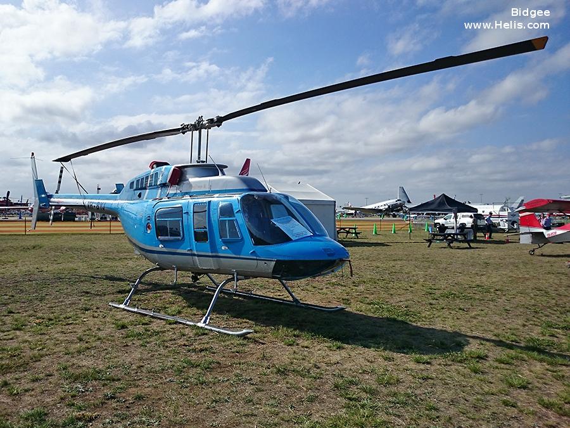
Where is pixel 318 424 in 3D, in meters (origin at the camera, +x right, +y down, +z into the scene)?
(0.30, 1.88, 3.68)

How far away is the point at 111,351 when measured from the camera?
561cm

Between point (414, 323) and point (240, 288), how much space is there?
452cm

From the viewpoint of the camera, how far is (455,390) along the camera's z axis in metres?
4.46

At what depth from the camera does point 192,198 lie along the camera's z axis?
25.8 ft

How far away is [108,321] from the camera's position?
23.4 feet

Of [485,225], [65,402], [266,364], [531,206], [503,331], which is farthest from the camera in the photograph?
[485,225]

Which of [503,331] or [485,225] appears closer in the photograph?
[503,331]

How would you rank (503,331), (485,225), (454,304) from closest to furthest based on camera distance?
(503,331) → (454,304) → (485,225)

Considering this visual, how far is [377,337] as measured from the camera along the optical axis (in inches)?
252

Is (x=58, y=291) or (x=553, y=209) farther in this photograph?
(x=553, y=209)

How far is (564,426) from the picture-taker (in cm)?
374

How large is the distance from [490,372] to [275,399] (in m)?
2.72

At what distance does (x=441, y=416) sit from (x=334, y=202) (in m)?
18.1

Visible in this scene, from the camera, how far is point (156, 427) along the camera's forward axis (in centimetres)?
362

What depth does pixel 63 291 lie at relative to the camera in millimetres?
9469

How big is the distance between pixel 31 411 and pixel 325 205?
18.1 meters

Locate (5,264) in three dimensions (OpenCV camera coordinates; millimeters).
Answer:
(-9498, 1700, 13953)

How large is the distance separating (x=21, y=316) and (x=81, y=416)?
15.0ft

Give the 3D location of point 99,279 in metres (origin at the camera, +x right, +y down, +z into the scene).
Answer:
(-5.00, 1.78, 11.09)

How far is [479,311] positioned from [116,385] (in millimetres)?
6774

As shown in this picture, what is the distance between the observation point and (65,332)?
6469 millimetres

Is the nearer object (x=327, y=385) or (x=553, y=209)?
(x=327, y=385)
